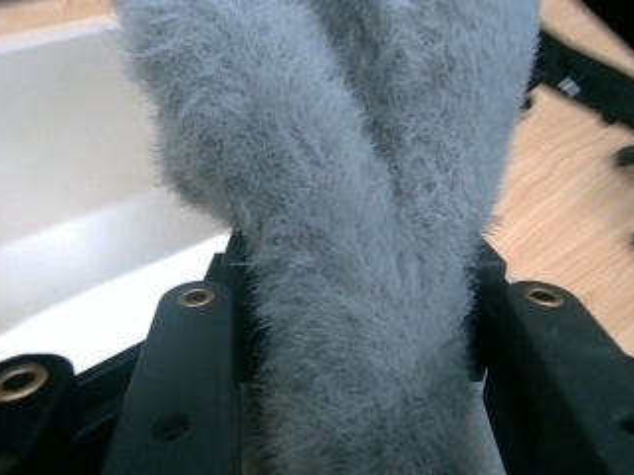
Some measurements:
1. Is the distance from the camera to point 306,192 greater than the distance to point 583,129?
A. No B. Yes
A
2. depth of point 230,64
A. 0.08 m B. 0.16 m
A
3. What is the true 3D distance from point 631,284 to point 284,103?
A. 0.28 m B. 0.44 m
B
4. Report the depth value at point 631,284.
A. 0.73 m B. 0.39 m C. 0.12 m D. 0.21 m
B
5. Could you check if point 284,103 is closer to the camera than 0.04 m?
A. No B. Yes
A
